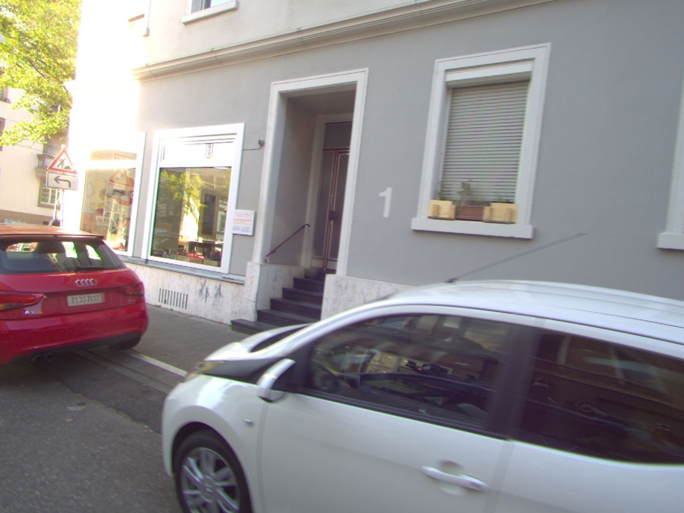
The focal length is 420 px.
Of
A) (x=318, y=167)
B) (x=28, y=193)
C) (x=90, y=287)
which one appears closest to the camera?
(x=90, y=287)

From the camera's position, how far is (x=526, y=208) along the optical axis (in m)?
4.74

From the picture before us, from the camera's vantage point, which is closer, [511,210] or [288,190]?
[511,210]

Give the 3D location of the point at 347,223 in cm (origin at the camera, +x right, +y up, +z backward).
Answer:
(8, 46, -611)

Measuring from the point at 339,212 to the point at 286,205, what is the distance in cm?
101

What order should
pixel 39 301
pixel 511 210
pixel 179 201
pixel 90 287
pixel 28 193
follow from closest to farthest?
pixel 39 301 → pixel 90 287 → pixel 511 210 → pixel 179 201 → pixel 28 193

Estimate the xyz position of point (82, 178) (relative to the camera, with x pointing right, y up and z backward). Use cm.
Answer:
(-606, 174, -1018)

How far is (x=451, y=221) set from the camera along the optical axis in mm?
5202

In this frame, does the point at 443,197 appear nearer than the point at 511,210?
No

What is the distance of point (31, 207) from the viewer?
3113cm

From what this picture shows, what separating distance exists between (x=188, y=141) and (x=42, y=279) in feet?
15.2

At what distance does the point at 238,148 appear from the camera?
7.38 meters

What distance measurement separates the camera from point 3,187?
97.0 ft

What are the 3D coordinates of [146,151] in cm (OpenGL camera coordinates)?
(-396, 205, -882)

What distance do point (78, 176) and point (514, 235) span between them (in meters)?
9.57

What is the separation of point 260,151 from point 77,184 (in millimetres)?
5208

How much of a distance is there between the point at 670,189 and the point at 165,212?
8414 millimetres

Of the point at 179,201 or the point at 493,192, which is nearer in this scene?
the point at 493,192

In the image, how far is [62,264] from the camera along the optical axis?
4549 millimetres

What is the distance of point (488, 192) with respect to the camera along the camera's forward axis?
16.8 feet

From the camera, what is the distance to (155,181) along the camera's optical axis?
8.66m

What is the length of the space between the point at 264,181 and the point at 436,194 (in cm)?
297

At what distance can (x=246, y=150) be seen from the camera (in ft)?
23.8
